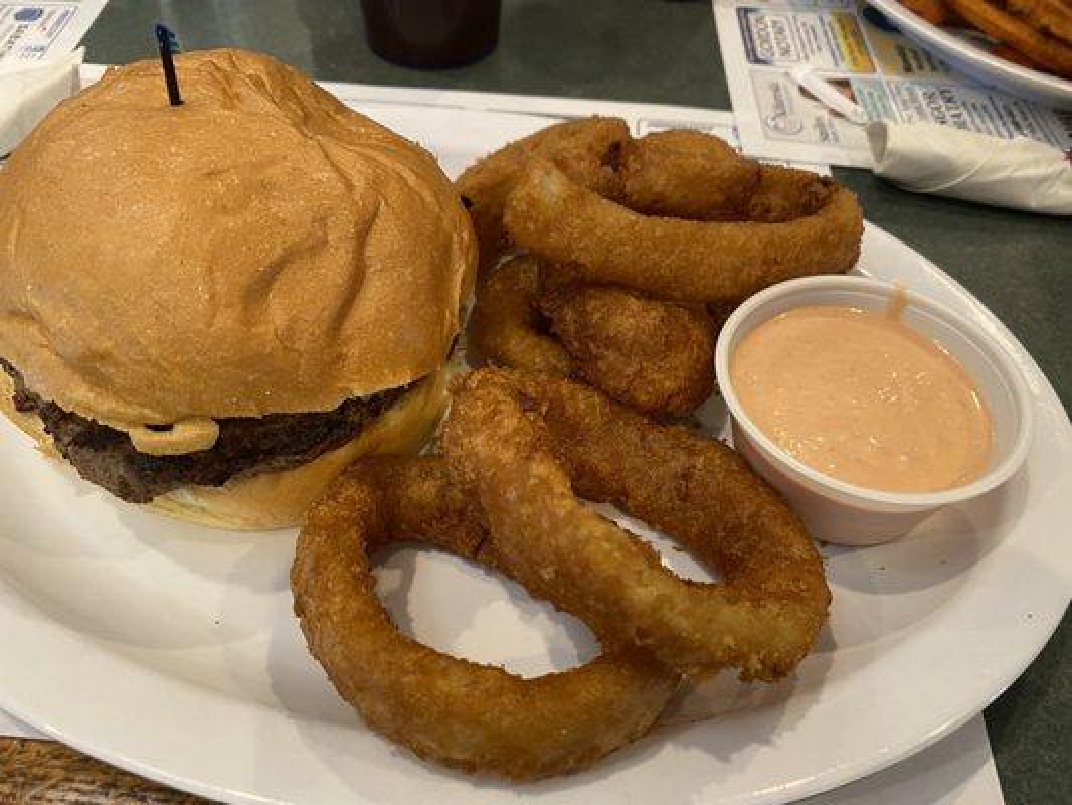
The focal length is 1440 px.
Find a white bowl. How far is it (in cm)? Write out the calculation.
Location: (847, 498)
Endpoints: (719, 381), (1028, 441)
Size in pixels = √((1028 - 719)² + (441 - 381)²) = 315 px
Physical size ≈ 7.3 cm
Depth = focal length × physical size / size in pixels = 1440 × 7.3 / 315 = 33.4 cm
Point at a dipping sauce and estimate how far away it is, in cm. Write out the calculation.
Location: (863, 399)
Endpoints: (737, 349), (990, 449)
Size in pixels = √((990 - 737)² + (449 - 349)²) = 272 px
Physical size ≈ 6.3 cm
Depth = focal length × physical size / size in pixels = 1440 × 6.3 / 272 = 33.4 cm
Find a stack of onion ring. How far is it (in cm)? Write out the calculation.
Location: (558, 568)
Endpoints: (296, 596), (815, 552)
Size in pixels = √((815 - 296)² + (596 - 552)²) = 521 px
Physical size ≈ 10.9 cm
Depth = focal length × physical size / size in pixels = 1440 × 10.9 / 521 = 30.1 cm
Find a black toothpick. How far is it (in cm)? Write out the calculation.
Location: (169, 63)
Endpoints: (163, 25), (175, 105)
Size in pixels = √((175 - 163)² + (105 - 25)²) = 81 px
Physical size ≈ 1.8 cm
Depth = focal length × physical size / size in pixels = 1440 × 1.8 / 81 = 32.0 cm
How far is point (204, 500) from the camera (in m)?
0.330
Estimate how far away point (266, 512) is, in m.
0.333
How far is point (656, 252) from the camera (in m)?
0.348
